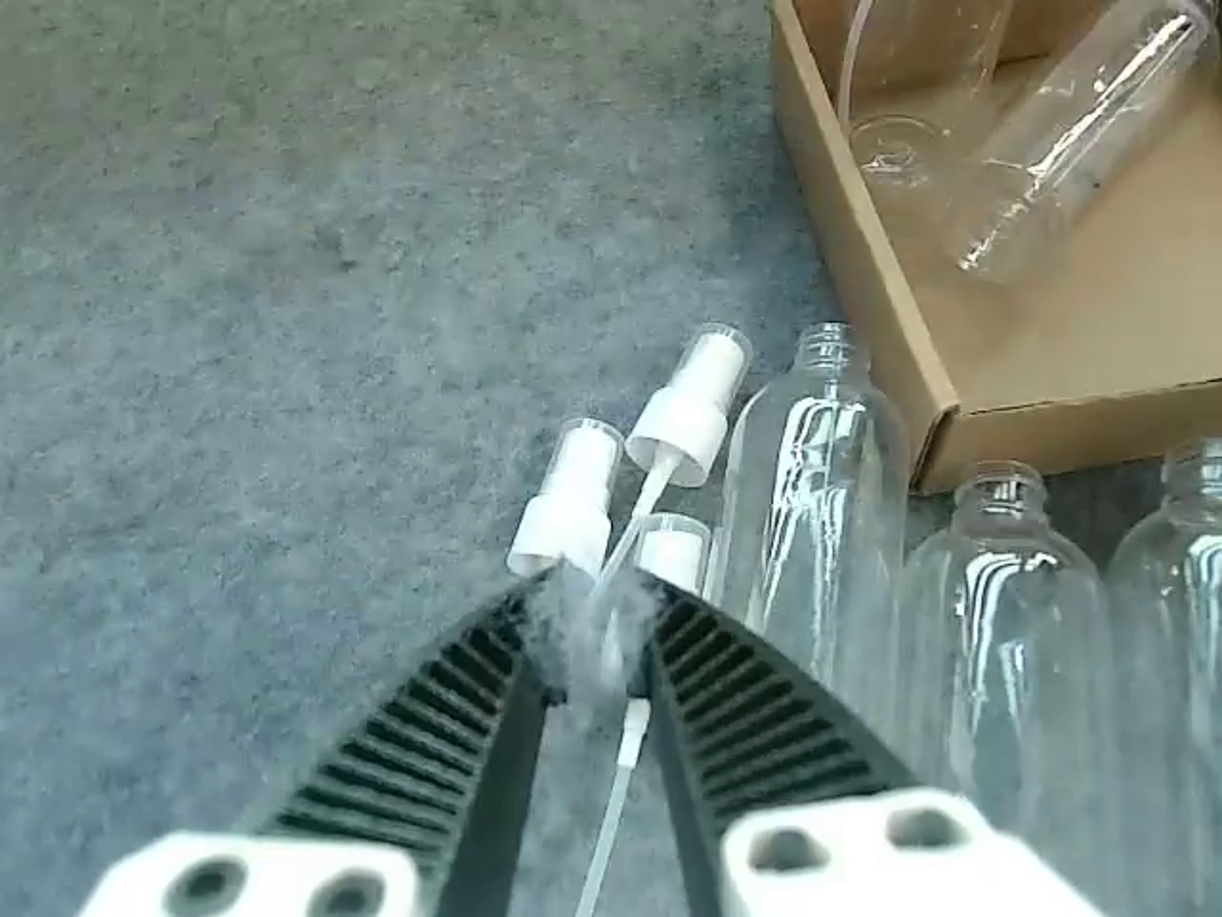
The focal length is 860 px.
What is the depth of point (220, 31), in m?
0.354
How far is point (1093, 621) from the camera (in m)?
0.188
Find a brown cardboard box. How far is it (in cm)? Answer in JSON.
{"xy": [1083, 367], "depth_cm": 23.3}
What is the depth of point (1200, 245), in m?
0.247
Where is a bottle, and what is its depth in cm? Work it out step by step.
Position in the image: (816, 472)
Edges: (725, 512), (902, 529)
Size in the image = √((902 − 725)² + (529 − 512)²) = 178 px
Physical size ≈ 4.3 cm
Depth = focal length × physical size / size in the image = 860 × 4.3 / 178 = 20.8 cm
